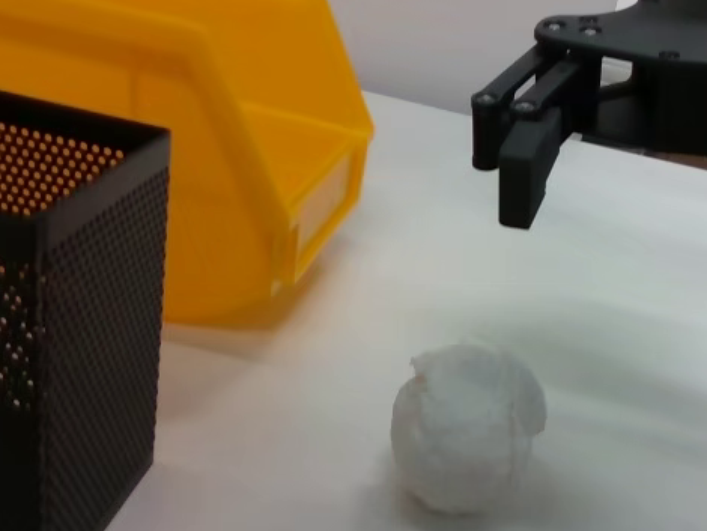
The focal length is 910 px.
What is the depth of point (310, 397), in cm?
34.5
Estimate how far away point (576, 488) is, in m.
0.327
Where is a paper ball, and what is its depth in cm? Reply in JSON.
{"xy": [467, 423], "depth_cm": 27.4}
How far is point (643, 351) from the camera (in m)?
0.434
